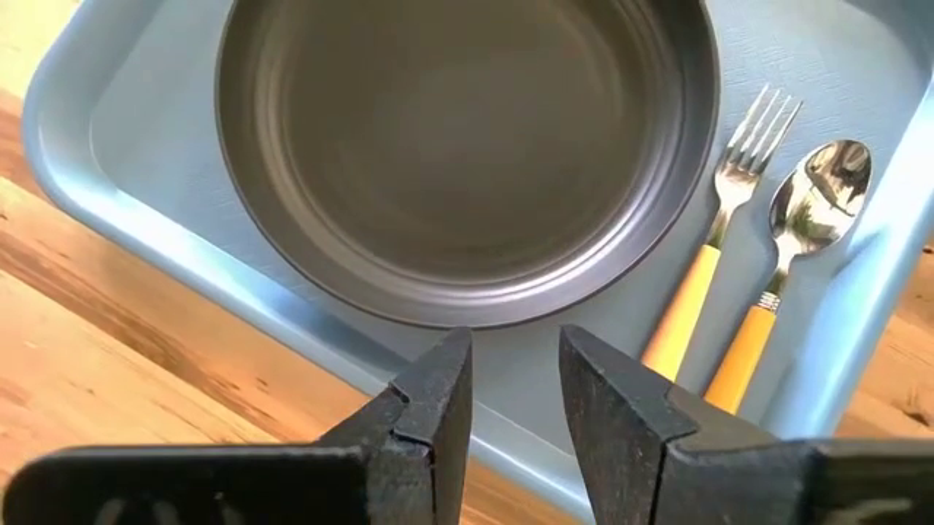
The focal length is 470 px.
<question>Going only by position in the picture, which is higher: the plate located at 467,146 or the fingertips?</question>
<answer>the plate located at 467,146</answer>
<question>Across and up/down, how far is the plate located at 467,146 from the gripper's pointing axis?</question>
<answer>1.5 cm to the left and 2.4 cm up</answer>
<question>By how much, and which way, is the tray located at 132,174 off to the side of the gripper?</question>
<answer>21.1 cm to the left</answer>
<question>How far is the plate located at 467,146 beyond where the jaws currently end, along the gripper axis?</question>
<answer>17.4 cm</answer>
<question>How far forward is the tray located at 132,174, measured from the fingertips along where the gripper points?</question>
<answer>17.8 cm</answer>
